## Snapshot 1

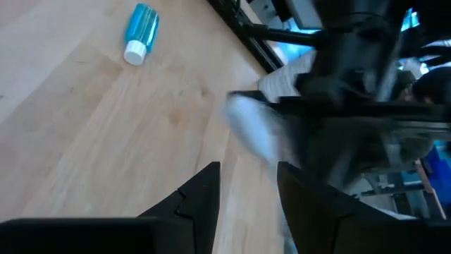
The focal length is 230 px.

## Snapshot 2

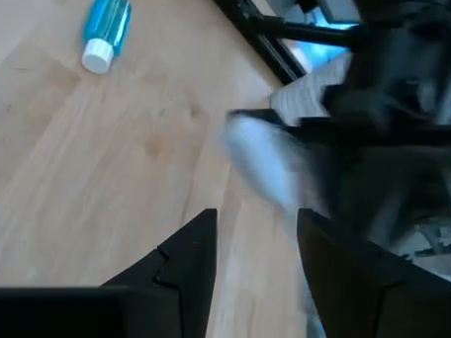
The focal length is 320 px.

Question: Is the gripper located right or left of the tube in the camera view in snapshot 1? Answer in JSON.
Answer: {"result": "right"}

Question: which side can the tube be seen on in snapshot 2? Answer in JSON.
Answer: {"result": "left"}

